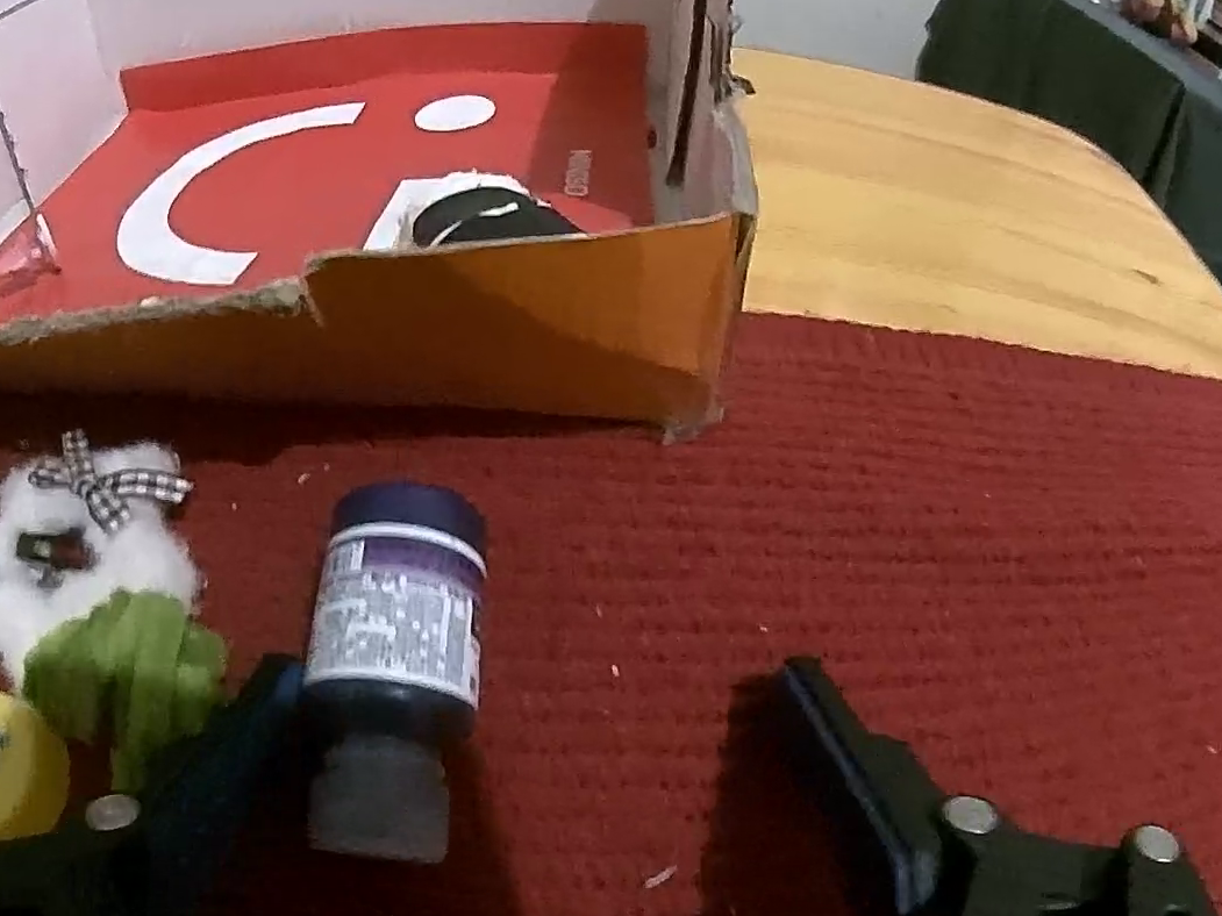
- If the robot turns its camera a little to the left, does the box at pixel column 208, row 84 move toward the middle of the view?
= yes
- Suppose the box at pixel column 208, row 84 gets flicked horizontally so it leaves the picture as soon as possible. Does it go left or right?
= left
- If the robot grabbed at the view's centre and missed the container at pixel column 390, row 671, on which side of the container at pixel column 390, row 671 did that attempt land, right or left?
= right
